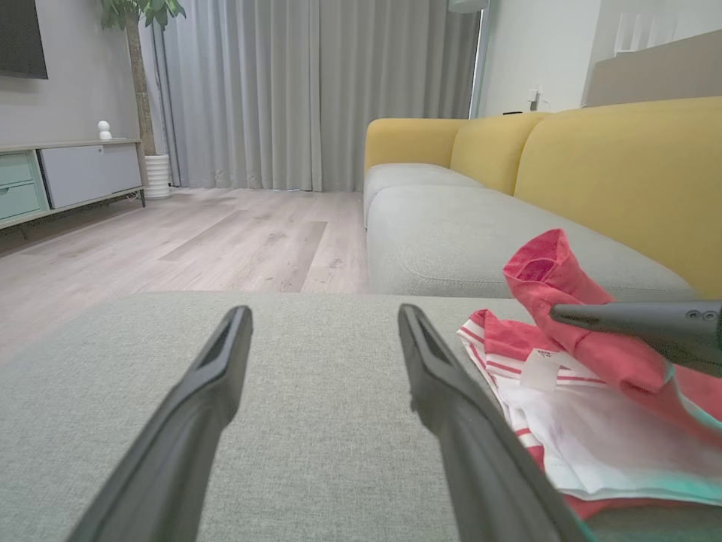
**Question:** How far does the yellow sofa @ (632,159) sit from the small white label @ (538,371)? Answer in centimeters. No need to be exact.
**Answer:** Approx. 97 cm.

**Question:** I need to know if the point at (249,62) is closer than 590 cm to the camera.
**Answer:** Yep.

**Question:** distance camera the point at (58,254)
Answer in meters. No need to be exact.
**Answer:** Approx. 1.64 m.

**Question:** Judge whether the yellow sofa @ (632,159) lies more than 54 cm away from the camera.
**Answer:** Yep.

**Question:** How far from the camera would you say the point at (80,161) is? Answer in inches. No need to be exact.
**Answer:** Approx. 78 in.

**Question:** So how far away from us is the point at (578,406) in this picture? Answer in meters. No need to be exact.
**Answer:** Approx. 0.24 m.

